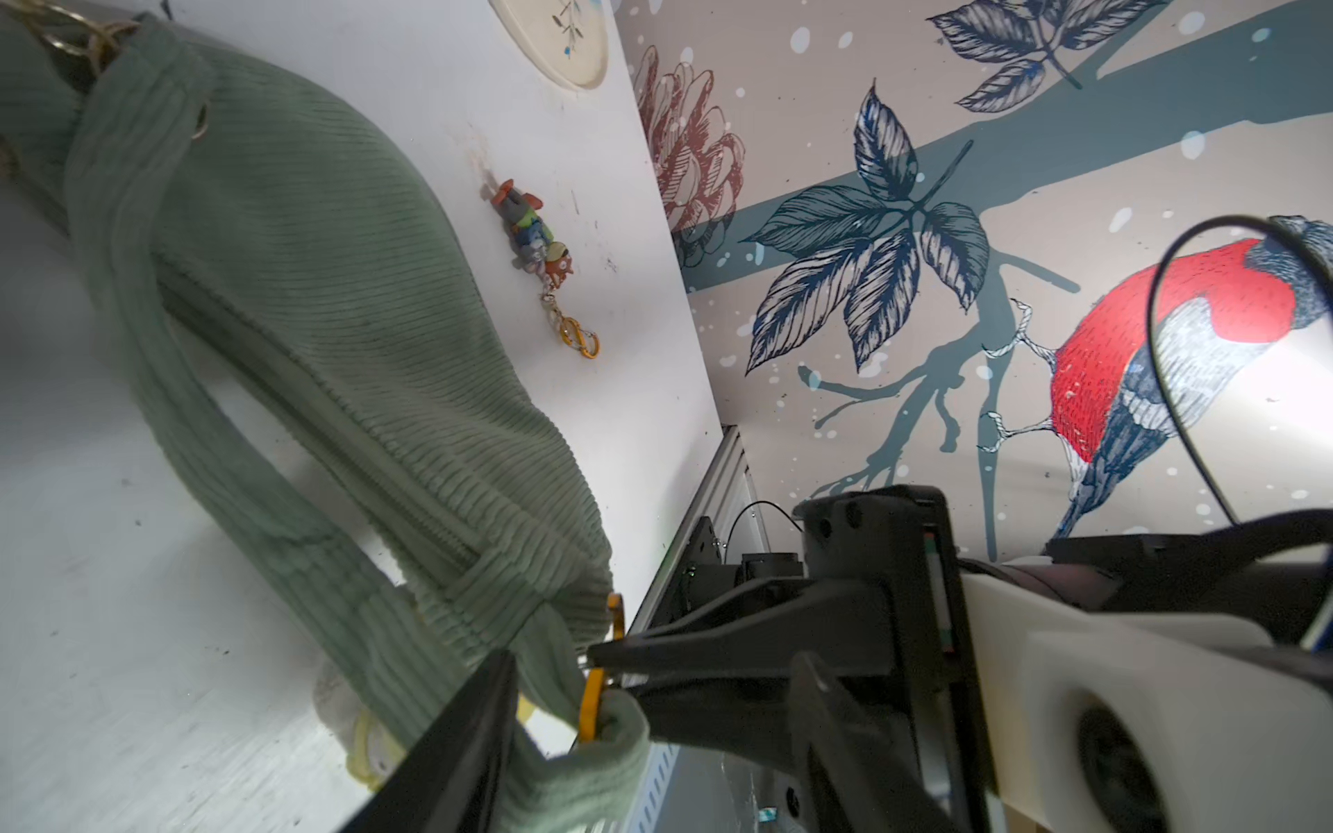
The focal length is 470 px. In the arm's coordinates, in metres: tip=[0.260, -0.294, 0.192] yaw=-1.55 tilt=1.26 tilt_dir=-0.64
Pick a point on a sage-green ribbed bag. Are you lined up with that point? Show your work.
Sage-green ribbed bag: pixel (324, 303)
Spot straight below the gripper: (658, 671)
Offset right in the picture: about -0.011 m
Offset up in the picture: about 0.122 m
Picture right, in the arm's axes = (cos(yaw), sin(yaw)) = (cos(-1.55), sin(-1.55)) = (0.021, -1.000)
Picture up, in the arm's axes = (-sin(yaw), cos(yaw)) = (1.000, 0.021)
Move = offset right * picture right + offset up * picture up = -0.011 * (0.021, -1.000) + 0.122 * (1.000, 0.021) = (0.122, 0.014) m
New position = tip + move = (0.260, -0.294) + (0.122, 0.014) = (0.382, -0.280) m
Length of the move = sqrt(0.122^2 + 0.014^2) = 0.123 m
Lined up (within 0.02 m)? 0.123 >= 0.02, so no
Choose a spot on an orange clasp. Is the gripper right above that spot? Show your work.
Orange clasp: pixel (593, 703)
Spot straight below the gripper: (658, 671)
Offset right in the picture: about 0.017 m, after correcting for the viewing angle (in raw pixels, the point is left of the landing spot)
Offset up in the picture: about -0.009 m
Picture right, in the arm's axes = (cos(yaw), sin(yaw)) = (cos(-1.55), sin(-1.55)) = (0.021, -1.000)
Picture up, in the arm's axes = (-sin(yaw), cos(yaw)) = (1.000, 0.021)
Move = offset right * picture right + offset up * picture up = 0.017 * (0.021, -1.000) + (-0.009) * (1.000, 0.021) = (-0.009, -0.017) m
New position = tip + move = (0.260, -0.294) + (-0.009, -0.017) = (0.251, -0.311) m
Length of the move = sqrt((-0.009)^2 + (-0.017)^2) = 0.019 m
Lined up (within 0.02 m)? 0.019 < 0.02, so yes
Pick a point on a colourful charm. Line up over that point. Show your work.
Colourful charm: pixel (534, 234)
Spot straight below the gripper: (658, 671)
Offset right in the picture: about 0.108 m, after correcting for the viewing angle (in raw pixels, the point is left of the landing spot)
Offset up in the picture: about 0.250 m
Picture right, in the arm's axes = (cos(yaw), sin(yaw)) = (cos(-1.55), sin(-1.55)) = (0.021, -1.000)
Picture up, in the arm's axes = (-sin(yaw), cos(yaw)) = (1.000, 0.021)
Move = offset right * picture right + offset up * picture up = 0.108 * (0.021, -1.000) + 0.250 * (1.000, 0.021) = (0.252, -0.103) m
New position = tip + move = (0.260, -0.294) + (0.252, -0.103) = (0.512, -0.397) m
Length of the move = sqrt(0.252^2 + (-0.103)^2) = 0.272 m
Already lined up (within 0.02 m)? 0.272 >= 0.02, so no
